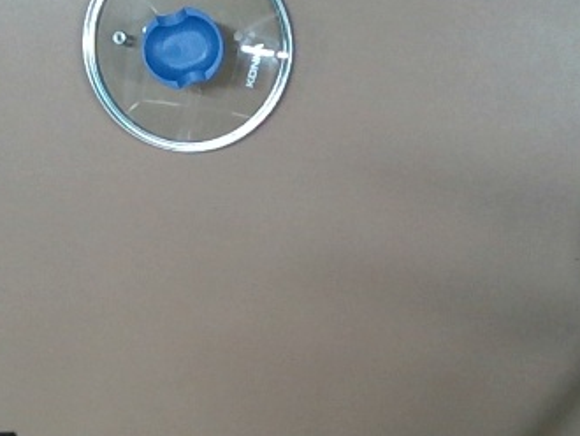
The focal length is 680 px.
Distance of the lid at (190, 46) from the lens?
About 51.6 cm.
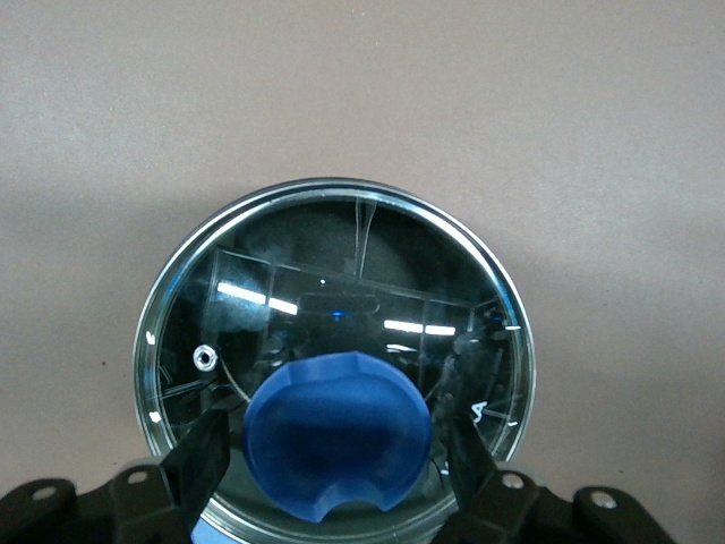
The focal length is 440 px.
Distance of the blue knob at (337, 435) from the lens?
About 14.5 cm.
